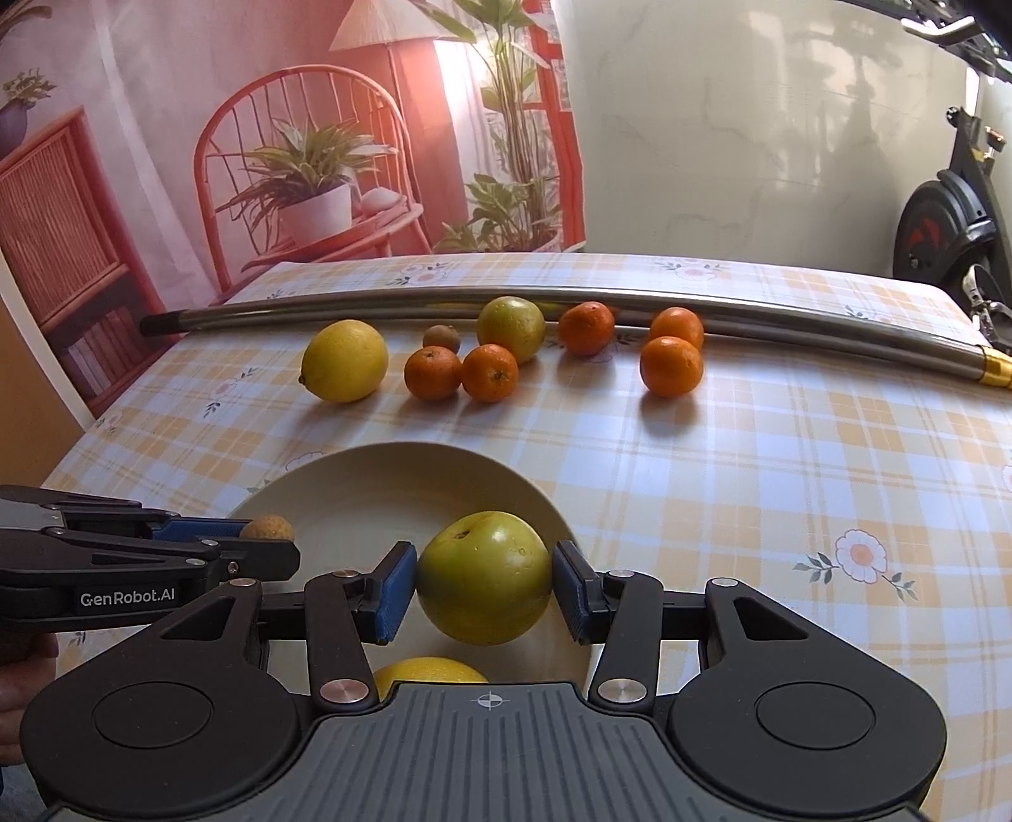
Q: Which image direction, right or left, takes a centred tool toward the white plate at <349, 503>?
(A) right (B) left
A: B
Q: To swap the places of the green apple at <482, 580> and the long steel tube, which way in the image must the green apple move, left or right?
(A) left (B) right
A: B
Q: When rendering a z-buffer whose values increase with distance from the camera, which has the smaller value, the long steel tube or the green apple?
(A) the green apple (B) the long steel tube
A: A
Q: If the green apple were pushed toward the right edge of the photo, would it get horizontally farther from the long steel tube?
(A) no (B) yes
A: A
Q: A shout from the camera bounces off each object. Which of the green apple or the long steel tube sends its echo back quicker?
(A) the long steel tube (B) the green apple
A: B
